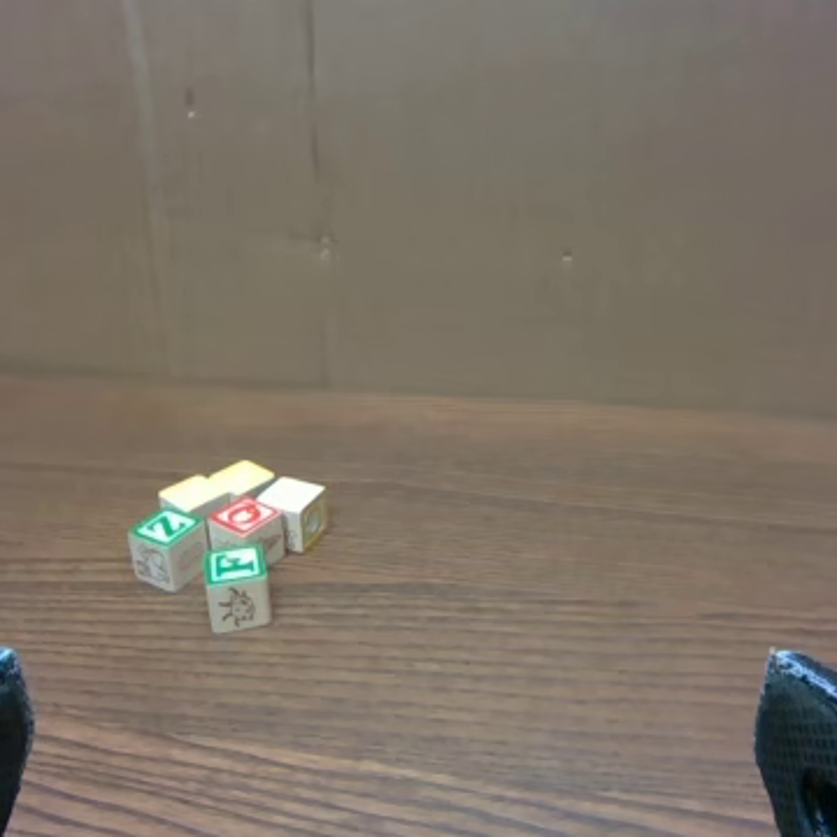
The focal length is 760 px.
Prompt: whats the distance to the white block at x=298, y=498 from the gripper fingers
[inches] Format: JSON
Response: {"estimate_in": 13.6}

